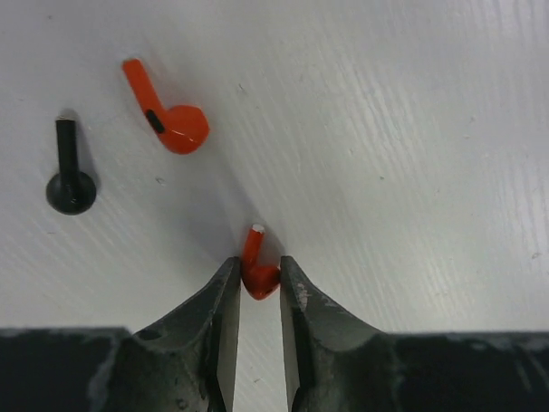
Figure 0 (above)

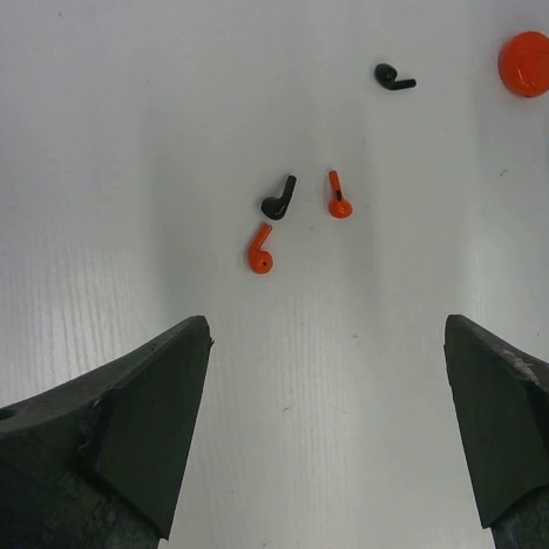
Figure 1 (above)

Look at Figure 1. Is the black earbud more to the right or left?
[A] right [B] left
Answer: A
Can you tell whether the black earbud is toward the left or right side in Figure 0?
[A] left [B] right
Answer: A
